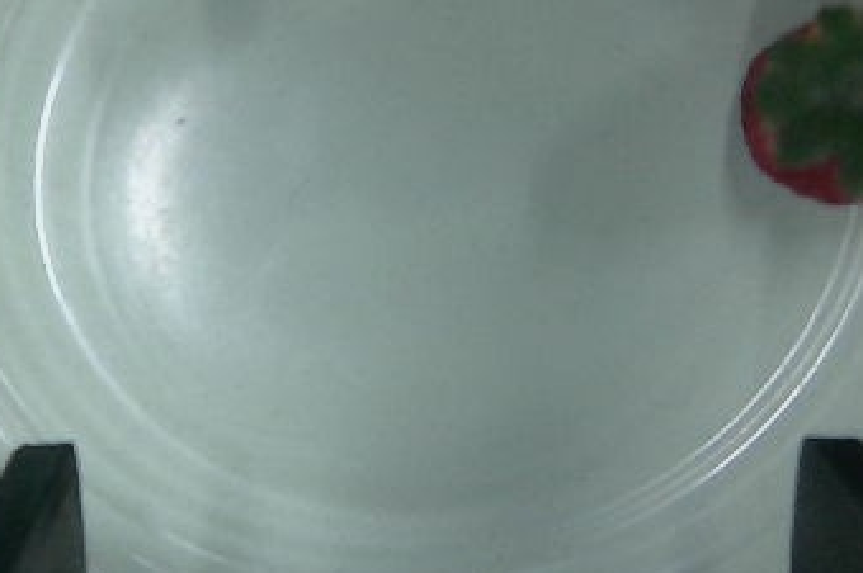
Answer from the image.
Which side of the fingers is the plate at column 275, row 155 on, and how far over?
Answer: Left: 2.5 cm
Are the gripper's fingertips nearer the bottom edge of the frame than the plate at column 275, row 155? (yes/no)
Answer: Yes
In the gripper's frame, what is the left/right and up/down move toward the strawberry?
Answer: Right: 6.4 cm, up: 4.5 cm
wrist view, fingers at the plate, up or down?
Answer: Up
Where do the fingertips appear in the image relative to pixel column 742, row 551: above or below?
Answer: Above
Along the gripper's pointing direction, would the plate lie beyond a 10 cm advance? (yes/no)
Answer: No
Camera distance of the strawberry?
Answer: 17.9 cm
